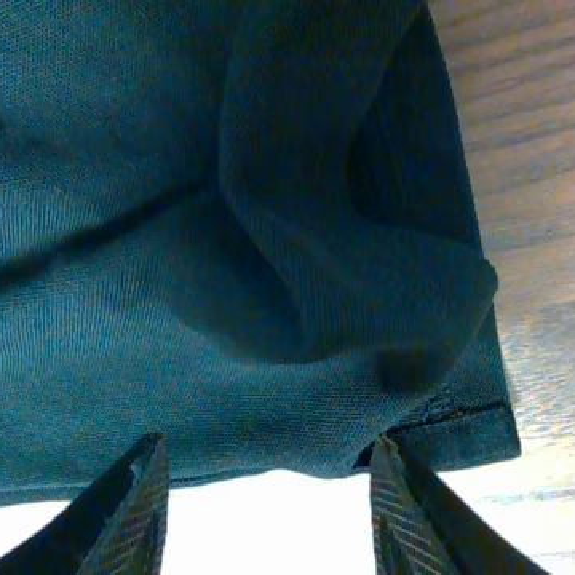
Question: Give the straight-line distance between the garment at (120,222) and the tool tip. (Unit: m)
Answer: 0.067 meters away.

